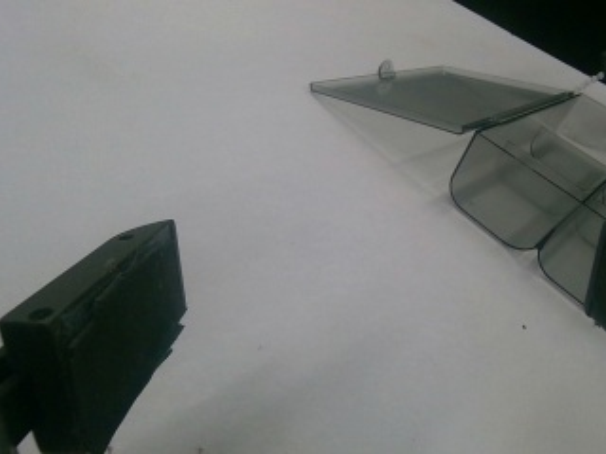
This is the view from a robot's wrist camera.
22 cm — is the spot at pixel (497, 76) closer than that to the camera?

no

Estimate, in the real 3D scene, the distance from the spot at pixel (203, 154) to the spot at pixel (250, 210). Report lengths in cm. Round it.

5 cm

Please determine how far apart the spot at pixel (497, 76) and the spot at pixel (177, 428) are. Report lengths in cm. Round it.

46 cm

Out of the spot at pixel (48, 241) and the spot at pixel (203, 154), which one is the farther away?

the spot at pixel (203, 154)

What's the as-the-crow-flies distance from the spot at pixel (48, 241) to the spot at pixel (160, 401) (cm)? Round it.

8 cm

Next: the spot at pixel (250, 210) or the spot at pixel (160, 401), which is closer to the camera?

the spot at pixel (160, 401)

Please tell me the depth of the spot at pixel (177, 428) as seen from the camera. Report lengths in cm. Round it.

12 cm

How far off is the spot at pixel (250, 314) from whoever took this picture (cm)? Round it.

15 cm

